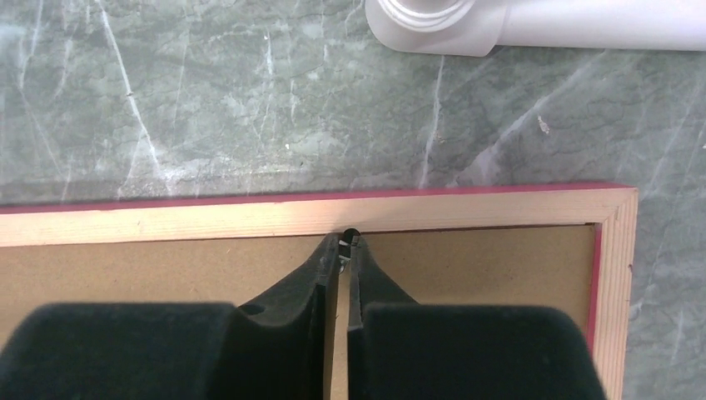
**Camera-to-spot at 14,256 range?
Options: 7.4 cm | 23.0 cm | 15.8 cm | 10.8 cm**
15.8 cm

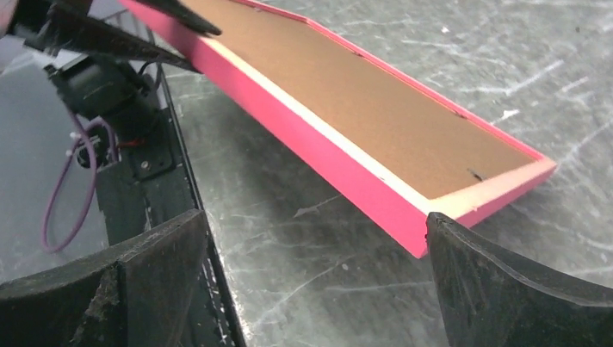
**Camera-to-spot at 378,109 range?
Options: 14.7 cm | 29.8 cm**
29.8 cm

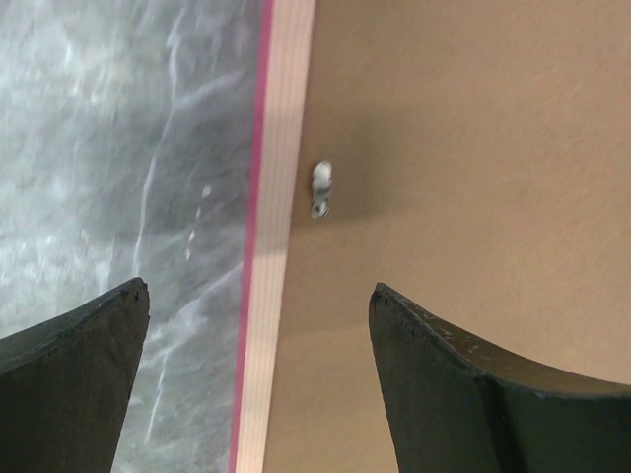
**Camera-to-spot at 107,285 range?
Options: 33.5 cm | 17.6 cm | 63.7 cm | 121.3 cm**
17.6 cm

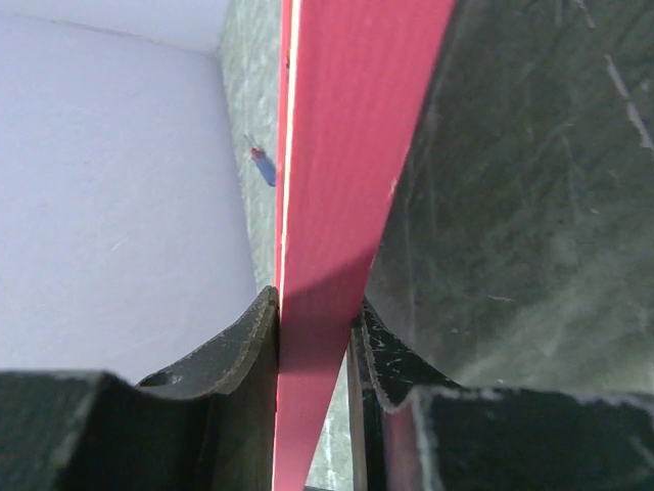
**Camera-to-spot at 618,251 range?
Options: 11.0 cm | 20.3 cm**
20.3 cm

